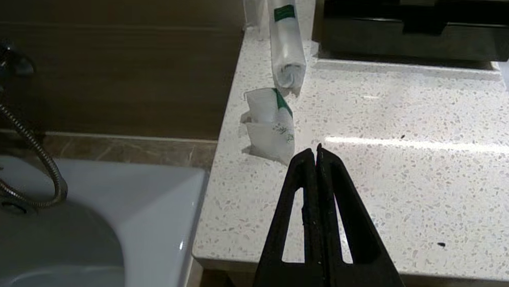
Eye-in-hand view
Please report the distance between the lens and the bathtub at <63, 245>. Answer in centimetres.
roughly 78.0 cm
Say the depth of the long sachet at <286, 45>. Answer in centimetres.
roughly 40.3 cm
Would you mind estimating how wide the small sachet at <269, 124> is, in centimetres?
roughly 4.5 cm
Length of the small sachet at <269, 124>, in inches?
roughly 2.6 in
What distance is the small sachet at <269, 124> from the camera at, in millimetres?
roughly 302 mm
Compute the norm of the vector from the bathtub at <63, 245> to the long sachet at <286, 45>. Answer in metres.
roughly 0.729 m
